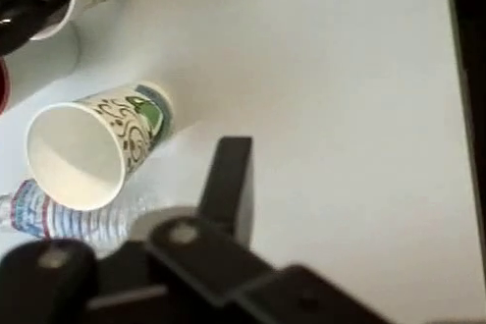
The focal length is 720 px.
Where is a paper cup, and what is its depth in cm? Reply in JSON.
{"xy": [94, 134], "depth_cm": 58.1}
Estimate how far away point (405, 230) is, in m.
0.61
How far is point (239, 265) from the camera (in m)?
0.11
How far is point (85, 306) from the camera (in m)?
0.10
